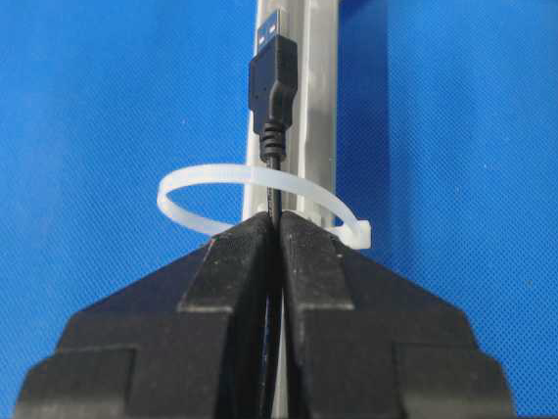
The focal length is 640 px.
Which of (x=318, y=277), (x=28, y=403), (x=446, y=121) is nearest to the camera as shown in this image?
(x=28, y=403)

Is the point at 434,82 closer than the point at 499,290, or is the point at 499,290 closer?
the point at 499,290

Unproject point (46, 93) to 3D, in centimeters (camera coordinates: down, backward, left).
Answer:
(-4.6, -25.2, 9.2)

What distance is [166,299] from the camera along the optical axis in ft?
0.288

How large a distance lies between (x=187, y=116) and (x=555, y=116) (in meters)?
0.142

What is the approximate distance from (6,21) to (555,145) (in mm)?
227

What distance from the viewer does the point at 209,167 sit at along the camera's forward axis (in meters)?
0.153

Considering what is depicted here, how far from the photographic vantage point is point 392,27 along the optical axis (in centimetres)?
26.2

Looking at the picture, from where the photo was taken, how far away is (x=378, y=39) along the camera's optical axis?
260 millimetres

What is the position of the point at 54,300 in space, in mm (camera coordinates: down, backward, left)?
(31, -218, 77)

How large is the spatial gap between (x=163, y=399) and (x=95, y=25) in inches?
9.13

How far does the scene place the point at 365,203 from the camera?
23.1cm

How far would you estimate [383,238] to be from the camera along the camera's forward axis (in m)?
0.225

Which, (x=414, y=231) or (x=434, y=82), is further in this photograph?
(x=434, y=82)

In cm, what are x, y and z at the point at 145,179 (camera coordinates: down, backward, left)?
(-1.1, -23.7, 5.0)

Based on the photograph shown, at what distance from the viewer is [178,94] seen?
251 millimetres

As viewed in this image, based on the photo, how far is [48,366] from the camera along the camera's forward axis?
0.069 m

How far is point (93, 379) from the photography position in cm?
6.7

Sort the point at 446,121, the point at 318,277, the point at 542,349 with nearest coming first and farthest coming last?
the point at 318,277 → the point at 542,349 → the point at 446,121

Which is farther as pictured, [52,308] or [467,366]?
[52,308]

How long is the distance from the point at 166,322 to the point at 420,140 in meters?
0.181

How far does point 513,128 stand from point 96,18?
17.5 cm
